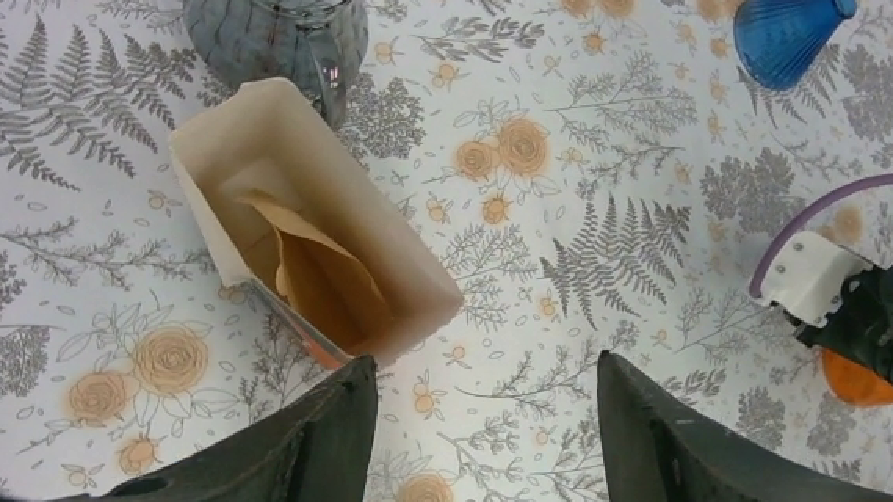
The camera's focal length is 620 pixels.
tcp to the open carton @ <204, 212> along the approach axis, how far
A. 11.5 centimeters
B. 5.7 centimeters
A

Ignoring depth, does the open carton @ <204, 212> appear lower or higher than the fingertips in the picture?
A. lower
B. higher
B

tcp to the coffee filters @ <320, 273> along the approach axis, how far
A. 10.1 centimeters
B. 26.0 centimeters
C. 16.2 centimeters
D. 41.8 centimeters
C

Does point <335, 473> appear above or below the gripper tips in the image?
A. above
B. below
B

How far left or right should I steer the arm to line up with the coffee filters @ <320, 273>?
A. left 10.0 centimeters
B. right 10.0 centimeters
A

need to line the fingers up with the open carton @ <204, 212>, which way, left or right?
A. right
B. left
B

